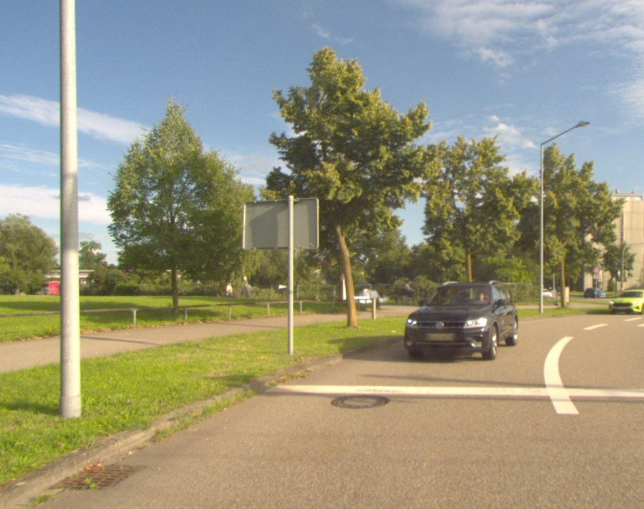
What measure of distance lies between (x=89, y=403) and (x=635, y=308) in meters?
28.1

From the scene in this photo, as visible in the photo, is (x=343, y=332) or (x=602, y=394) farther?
(x=343, y=332)

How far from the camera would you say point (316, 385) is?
8.54m

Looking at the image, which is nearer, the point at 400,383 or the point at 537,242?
the point at 400,383

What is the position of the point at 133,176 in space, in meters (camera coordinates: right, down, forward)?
(-7.45, -3.10, 22.46)

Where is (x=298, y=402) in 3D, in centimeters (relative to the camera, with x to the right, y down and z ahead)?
(-30, 216, 736)

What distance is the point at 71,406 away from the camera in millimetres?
6072

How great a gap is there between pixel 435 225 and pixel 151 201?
12431mm

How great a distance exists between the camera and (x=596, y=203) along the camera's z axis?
2819 centimetres

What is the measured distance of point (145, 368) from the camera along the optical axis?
10209mm

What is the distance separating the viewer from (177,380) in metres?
8.89

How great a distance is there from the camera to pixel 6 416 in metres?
6.92

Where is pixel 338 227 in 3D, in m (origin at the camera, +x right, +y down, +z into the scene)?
(0.65, -0.87, 17.04)

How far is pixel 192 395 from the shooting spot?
7.43 meters

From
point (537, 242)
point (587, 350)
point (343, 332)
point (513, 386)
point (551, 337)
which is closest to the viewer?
point (513, 386)

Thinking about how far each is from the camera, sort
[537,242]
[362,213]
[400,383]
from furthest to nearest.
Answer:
[537,242] → [362,213] → [400,383]

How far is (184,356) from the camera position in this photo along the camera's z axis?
1196 centimetres

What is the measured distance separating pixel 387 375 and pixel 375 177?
903cm

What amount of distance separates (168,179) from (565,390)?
54.3ft

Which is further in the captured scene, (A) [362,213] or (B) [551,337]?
(A) [362,213]

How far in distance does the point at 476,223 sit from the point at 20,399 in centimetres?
1897

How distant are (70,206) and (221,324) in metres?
14.0

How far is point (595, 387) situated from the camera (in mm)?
7366
